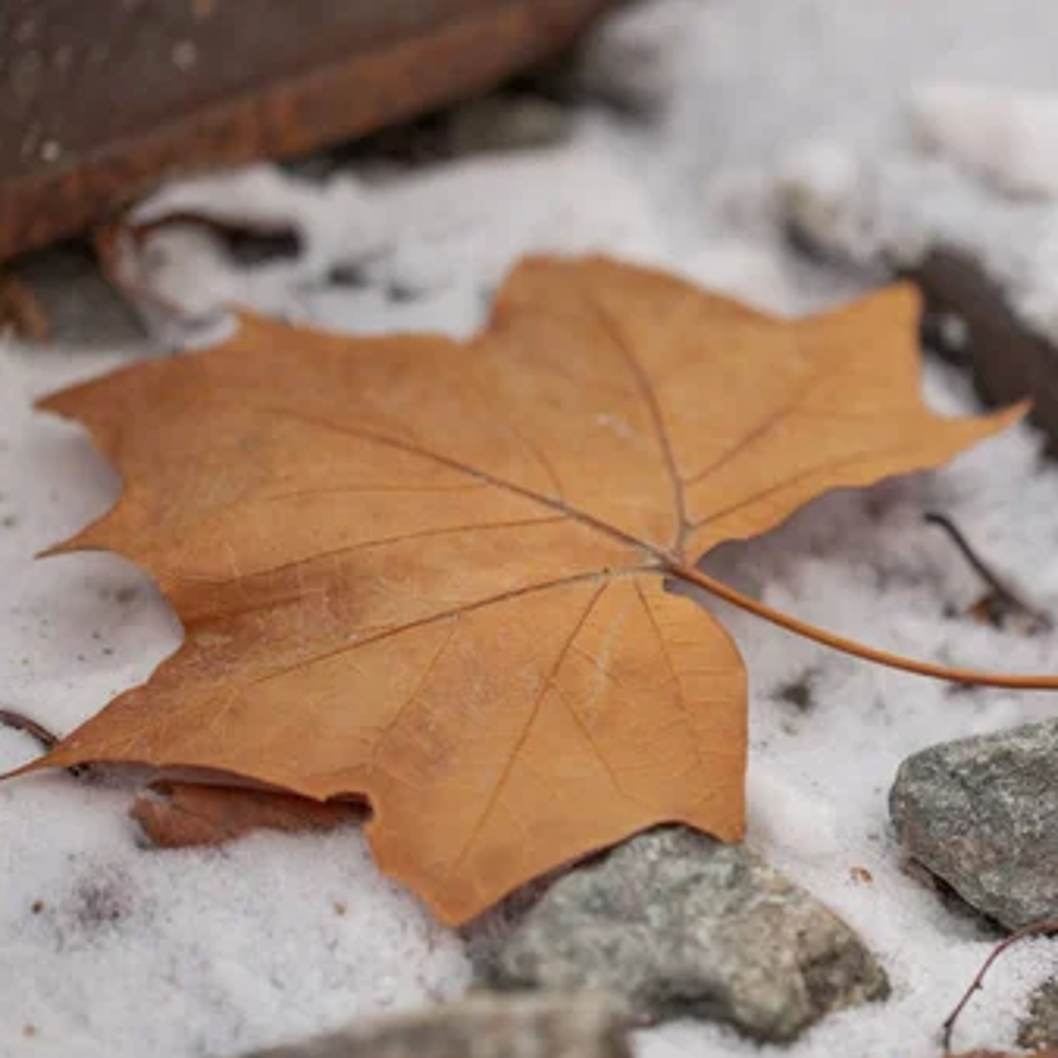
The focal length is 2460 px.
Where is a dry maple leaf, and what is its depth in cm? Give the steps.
Position in the image: (489, 552)
Opposite edges: (29, 768), (1015, 411)
Apparent span = sqrt((1015 - 29)^2 + (768 - 411)^2) = 1049 px
Physical span: about 16.5 cm
Depth = focal length * physical span / apparent span = 2460 * 16.5 / 1049 = 38.7 cm
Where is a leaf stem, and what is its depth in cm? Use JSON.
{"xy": [978, 677], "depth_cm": 38.9}
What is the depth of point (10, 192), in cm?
44.3
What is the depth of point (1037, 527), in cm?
44.2
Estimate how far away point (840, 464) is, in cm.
41.1
